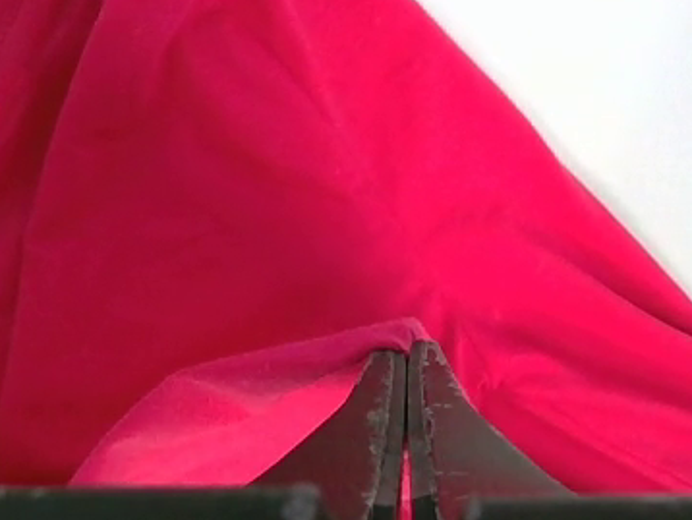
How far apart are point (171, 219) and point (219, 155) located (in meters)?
0.03

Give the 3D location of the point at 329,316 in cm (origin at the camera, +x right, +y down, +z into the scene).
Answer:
(-0.6, 2.0, 27.5)

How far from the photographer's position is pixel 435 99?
28.0 cm

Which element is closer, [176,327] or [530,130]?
[176,327]

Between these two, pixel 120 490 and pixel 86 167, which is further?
pixel 86 167

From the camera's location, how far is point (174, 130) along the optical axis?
0.785 ft

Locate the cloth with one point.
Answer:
[275,207]

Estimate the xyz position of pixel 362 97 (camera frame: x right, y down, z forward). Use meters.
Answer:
(0.006, -0.057, 0.267)

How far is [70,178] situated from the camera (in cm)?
22.9

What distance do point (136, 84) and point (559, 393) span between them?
213mm

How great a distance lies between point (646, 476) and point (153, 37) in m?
0.30

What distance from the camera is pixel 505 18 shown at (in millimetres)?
294

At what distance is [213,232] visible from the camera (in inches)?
9.89

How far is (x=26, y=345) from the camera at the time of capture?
232mm

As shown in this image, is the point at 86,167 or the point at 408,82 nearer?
the point at 86,167

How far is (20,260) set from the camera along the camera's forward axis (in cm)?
22.9

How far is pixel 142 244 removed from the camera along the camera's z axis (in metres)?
0.24

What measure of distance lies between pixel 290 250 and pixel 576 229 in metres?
0.13
